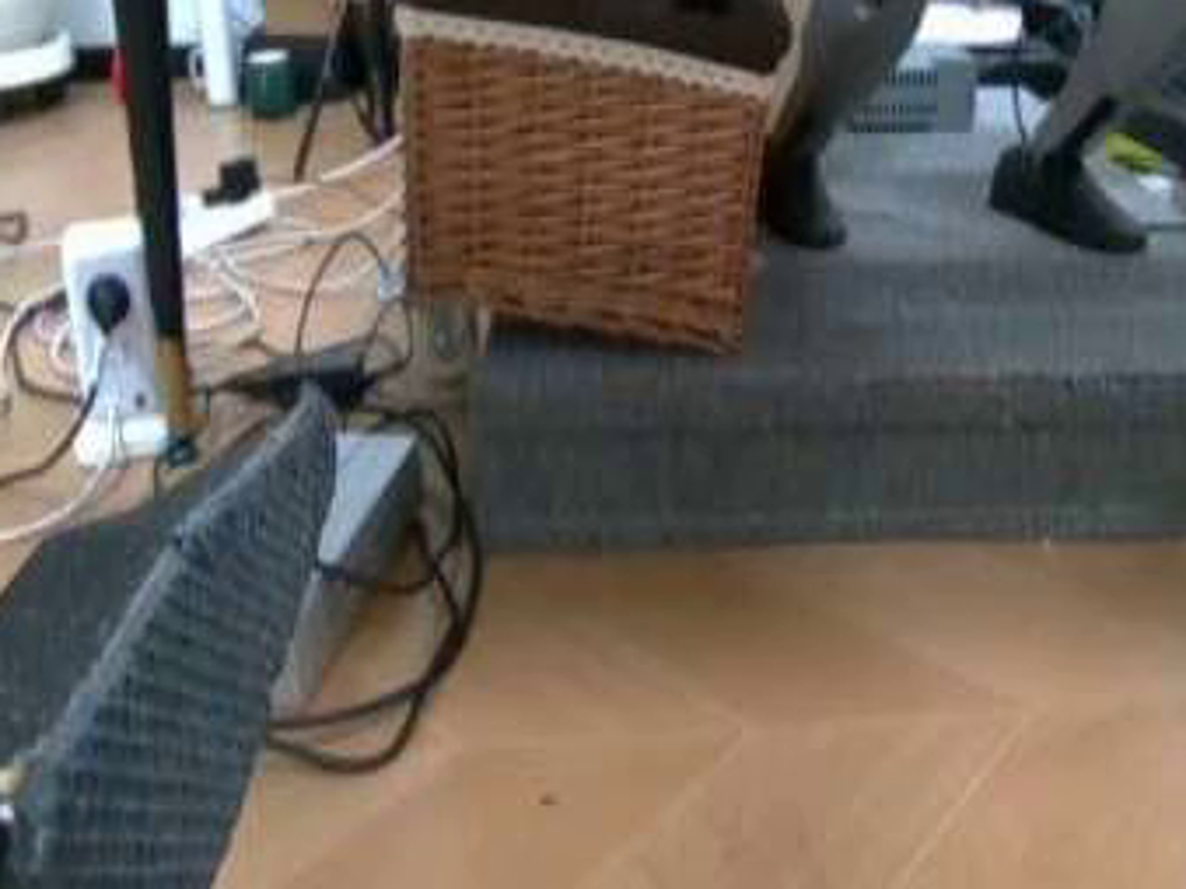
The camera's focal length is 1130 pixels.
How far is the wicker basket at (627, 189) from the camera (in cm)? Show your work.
Physical size ≈ 28.4 cm
Edge pixels: (406, 156), (752, 209)
Apparent size = √((752 - 406)² + (209 - 156)²) = 350 px
Depth = focal length · physical size / apparent size = 1130 · 28.4 / 350 = 91.7 cm
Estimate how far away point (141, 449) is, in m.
1.07
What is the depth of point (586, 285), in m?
0.95
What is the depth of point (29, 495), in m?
1.01
